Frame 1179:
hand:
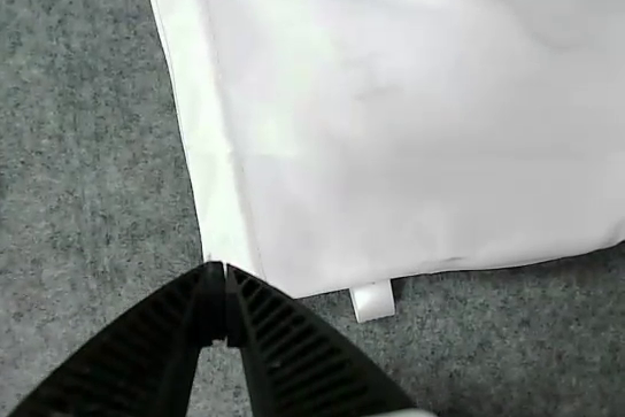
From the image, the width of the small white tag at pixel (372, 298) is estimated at 0.6 inches.
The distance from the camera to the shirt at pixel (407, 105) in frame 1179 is 7.6 inches.
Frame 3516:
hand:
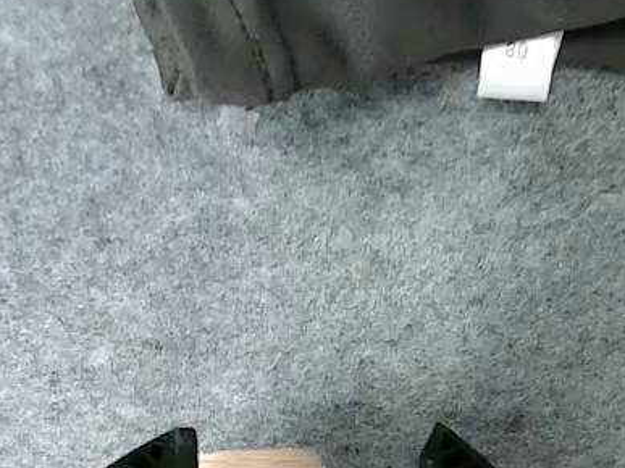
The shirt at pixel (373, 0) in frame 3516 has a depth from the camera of 5.8 inches.
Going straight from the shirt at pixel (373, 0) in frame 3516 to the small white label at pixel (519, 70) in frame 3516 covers 1.4 inches.
